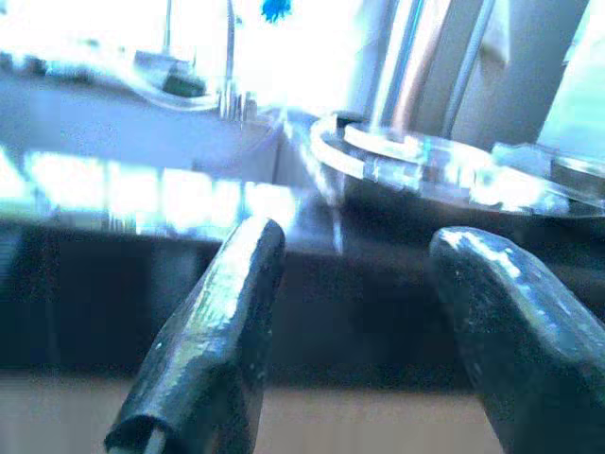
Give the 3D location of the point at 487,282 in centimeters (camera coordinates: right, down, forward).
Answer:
(3.7, 1.2, 7.5)

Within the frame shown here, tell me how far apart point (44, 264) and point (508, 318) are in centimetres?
20.1

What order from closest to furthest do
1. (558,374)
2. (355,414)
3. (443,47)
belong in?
(558,374) → (355,414) → (443,47)

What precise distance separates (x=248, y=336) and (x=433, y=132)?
1.652ft

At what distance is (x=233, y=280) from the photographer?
0.068 metres

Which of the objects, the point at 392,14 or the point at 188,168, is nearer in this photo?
the point at 392,14

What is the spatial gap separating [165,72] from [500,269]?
25.94 inches

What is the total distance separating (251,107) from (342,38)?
0.612ft

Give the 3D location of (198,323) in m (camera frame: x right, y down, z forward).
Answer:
(-0.016, 0.016, 0.060)

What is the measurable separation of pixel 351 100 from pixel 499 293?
0.561 m

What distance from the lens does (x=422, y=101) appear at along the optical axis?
19.20 inches

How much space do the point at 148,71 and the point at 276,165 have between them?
26.0cm

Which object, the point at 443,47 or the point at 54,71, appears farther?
the point at 54,71

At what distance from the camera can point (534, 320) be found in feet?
0.205

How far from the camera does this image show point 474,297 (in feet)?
0.261

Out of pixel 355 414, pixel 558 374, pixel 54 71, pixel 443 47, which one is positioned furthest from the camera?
pixel 54 71

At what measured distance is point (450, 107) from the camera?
49.8 centimetres

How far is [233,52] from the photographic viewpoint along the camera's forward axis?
25.31 inches

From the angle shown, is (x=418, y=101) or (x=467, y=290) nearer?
(x=467, y=290)

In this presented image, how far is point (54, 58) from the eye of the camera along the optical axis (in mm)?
583

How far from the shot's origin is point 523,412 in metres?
0.065

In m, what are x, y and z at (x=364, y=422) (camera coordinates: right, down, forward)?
(0.045, 0.143, 0.268)

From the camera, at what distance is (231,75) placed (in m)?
0.645
